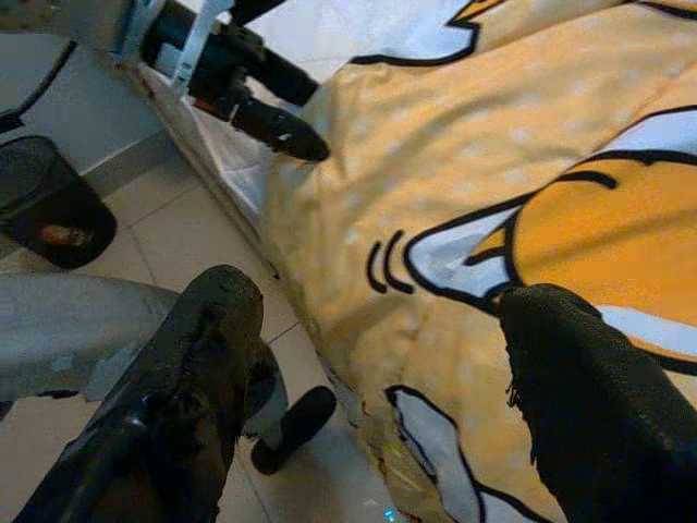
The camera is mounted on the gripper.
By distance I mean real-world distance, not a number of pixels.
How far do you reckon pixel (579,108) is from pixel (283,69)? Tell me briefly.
Close to 208 mm.
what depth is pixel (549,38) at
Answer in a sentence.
The camera is 267 mm from pixel (549,38).
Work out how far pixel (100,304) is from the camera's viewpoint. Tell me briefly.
Maybe 344 mm.
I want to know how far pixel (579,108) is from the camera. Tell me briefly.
248 mm or so.
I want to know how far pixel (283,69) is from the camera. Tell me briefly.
Around 333 mm.
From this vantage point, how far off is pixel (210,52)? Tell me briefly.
277 mm from the camera.
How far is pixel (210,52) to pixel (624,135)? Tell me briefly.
Roughly 246 mm.
